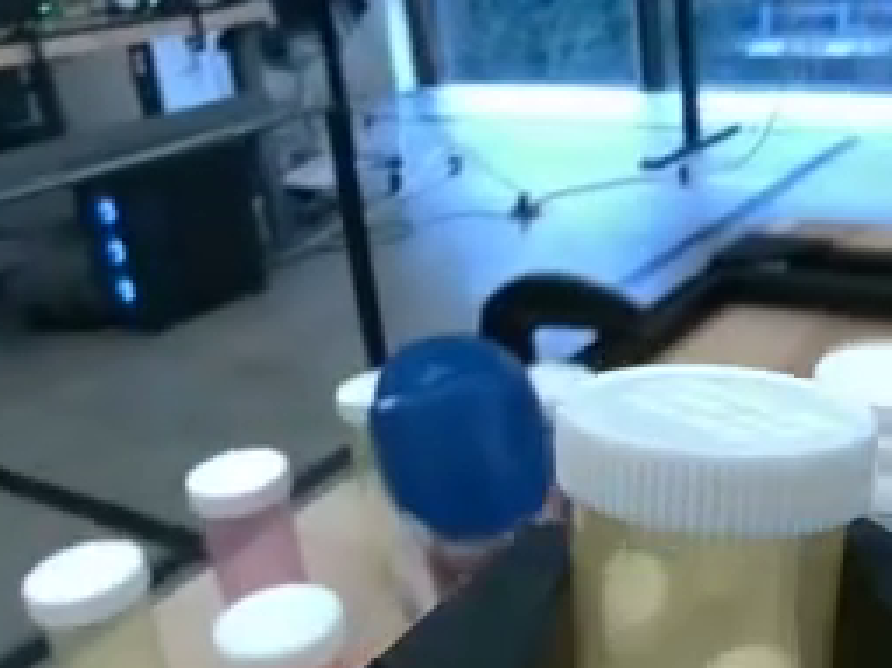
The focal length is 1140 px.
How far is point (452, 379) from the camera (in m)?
0.26
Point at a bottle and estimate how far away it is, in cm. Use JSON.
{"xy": [85, 589], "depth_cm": 25.4}
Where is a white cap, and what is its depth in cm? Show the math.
Pixel: (722, 452)
Opposite edges: (559, 439), (873, 463)
Span in pixels = √((873 - 559)² + (463 - 439)²) = 315 px
True span ≈ 2.5 cm
Depth = focal length · true span / span in pixels = 1140 · 2.5 / 315 = 9.0 cm
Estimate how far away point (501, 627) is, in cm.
8.1
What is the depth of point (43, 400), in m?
2.86
